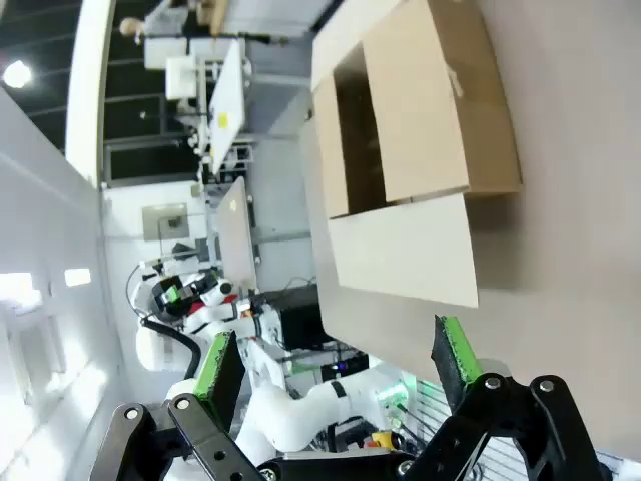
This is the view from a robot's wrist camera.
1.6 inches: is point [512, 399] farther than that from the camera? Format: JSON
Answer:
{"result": true}
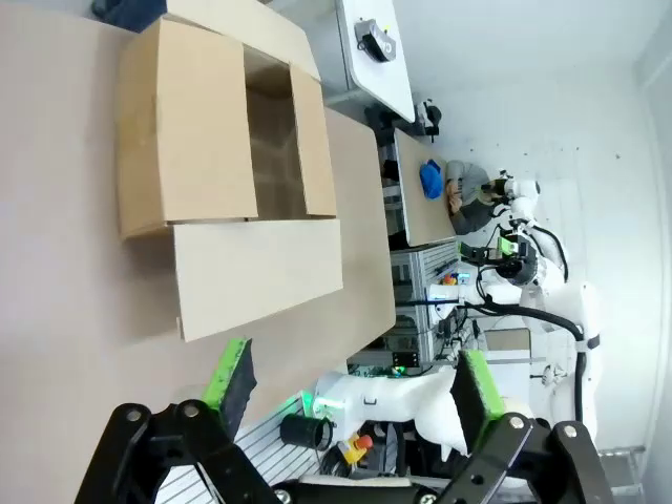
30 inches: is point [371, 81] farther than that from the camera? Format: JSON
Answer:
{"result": true}
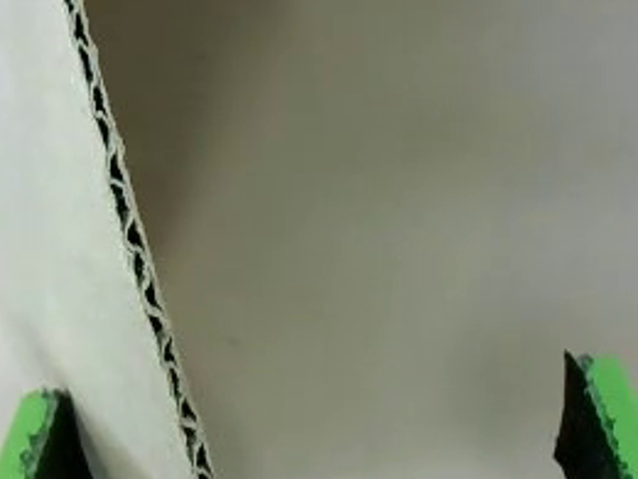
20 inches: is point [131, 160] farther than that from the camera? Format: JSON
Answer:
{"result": false}
